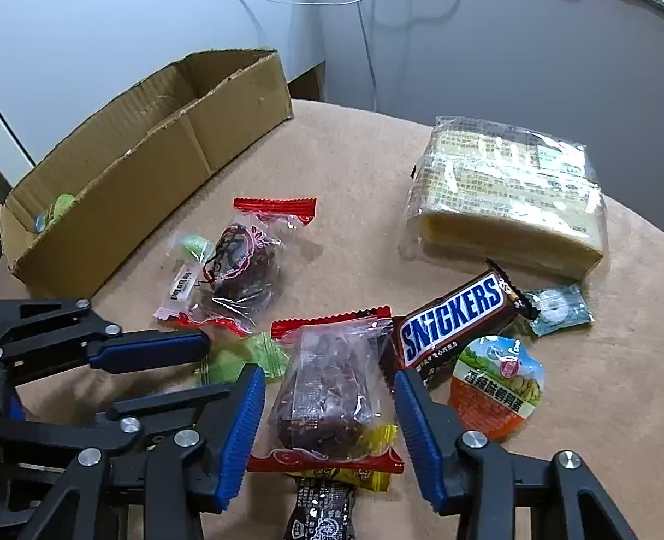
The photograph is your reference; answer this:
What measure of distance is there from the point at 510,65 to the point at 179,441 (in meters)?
0.668

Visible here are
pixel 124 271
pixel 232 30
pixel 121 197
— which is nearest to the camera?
pixel 121 197

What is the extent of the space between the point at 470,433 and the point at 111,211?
0.707 ft

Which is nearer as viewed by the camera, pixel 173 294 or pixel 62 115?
pixel 173 294

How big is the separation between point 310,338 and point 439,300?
6.0cm

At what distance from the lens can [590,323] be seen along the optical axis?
0.139 metres

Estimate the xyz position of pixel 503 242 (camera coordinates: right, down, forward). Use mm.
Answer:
(87, -15, 156)

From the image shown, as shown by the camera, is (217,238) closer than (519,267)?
No

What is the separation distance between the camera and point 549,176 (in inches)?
6.20

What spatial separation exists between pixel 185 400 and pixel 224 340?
0.155 feet

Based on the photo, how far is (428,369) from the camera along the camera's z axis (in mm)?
130

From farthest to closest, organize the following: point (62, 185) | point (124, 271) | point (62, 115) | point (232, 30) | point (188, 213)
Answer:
point (232, 30) → point (62, 115) → point (62, 185) → point (188, 213) → point (124, 271)

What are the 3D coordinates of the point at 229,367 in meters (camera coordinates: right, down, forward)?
(-0.048, 0.045, 0.148)

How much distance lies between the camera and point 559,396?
0.403 ft

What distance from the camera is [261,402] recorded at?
10.9 cm

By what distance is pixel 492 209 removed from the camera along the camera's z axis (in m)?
0.153

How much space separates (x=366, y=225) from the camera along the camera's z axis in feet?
0.637

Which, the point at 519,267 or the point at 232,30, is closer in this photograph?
the point at 519,267

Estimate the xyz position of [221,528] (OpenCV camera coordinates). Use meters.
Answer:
(-0.048, 0.111, 0.108)

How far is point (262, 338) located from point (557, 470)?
133mm

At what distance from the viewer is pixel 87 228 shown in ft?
0.539

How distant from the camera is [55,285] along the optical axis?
0.158 metres

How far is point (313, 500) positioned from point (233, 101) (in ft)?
0.802
